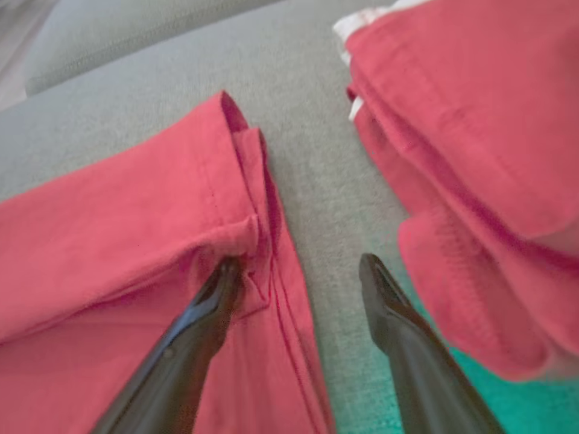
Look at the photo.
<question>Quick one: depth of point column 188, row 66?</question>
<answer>About 20.6 centimetres from the camera.</answer>
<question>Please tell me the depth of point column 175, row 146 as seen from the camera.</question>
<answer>Close to 12.9 centimetres.</answer>
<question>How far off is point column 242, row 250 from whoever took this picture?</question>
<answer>It's about 10.1 centimetres away.</answer>
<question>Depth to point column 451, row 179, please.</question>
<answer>It's 7.5 centimetres away.</answer>
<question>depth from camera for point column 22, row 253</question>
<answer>Looks like 12.2 centimetres.</answer>
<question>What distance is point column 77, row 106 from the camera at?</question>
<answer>21.2 centimetres or so.</answer>
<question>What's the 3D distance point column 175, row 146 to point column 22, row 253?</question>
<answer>Just about 7.8 centimetres.</answer>
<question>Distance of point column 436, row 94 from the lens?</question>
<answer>Depth: 9.1 centimetres.</answer>
